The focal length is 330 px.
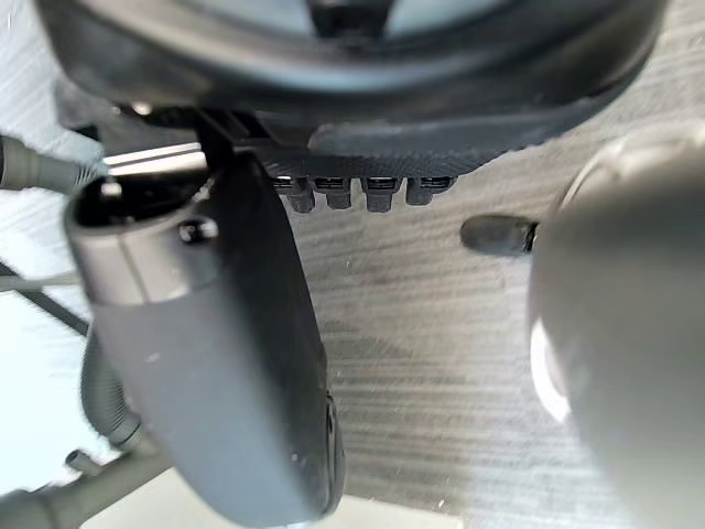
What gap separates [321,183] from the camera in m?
0.11

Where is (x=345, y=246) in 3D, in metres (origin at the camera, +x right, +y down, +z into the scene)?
(-0.026, -0.047, 0.670)

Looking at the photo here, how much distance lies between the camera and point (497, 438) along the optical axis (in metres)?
0.58

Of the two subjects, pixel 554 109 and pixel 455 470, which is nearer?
pixel 554 109

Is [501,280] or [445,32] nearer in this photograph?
[445,32]

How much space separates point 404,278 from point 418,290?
3.3cm

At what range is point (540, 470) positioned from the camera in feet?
1.84

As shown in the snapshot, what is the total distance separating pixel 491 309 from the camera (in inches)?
22.40

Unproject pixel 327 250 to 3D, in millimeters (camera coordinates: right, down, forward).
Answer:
(-63, -39, 687)

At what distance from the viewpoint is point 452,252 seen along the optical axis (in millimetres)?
589

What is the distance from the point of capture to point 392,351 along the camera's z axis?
0.65 metres

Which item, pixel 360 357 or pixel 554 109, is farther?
pixel 360 357

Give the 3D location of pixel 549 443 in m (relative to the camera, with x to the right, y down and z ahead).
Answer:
(0.317, 0.288, 0.551)

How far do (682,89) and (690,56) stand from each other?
0.148 feet

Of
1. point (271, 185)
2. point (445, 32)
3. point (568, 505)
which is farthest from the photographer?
point (568, 505)

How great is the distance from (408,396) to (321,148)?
646 millimetres

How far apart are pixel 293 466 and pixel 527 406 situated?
0.61 m

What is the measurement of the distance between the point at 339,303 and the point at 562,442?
0.45 meters

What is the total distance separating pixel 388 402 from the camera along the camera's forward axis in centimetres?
66.3

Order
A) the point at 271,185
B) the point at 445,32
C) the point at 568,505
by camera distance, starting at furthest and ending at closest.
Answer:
the point at 568,505 > the point at 271,185 > the point at 445,32

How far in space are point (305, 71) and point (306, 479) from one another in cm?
7.5

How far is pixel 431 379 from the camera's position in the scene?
0.62 meters

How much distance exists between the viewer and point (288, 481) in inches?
2.62
